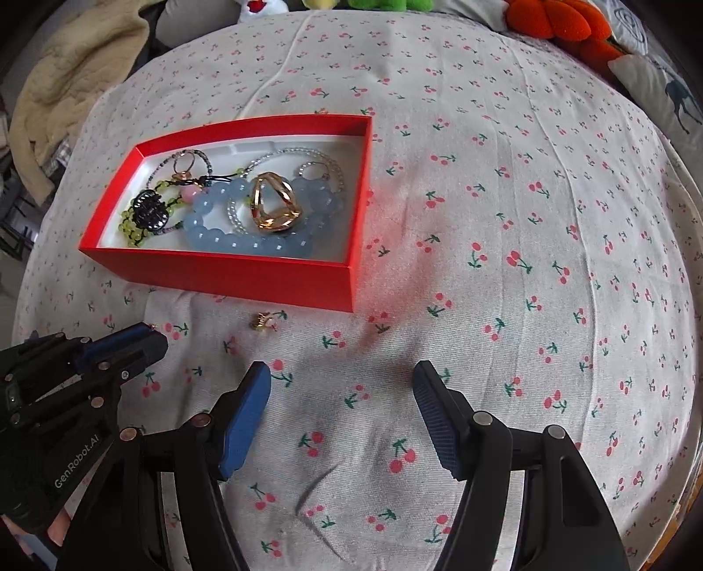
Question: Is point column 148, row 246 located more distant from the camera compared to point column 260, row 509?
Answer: Yes.

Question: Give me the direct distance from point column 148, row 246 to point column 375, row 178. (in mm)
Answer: 154

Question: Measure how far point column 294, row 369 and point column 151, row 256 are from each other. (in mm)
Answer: 94

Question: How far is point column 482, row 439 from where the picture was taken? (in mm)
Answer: 64

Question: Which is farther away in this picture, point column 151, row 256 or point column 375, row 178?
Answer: point column 375, row 178

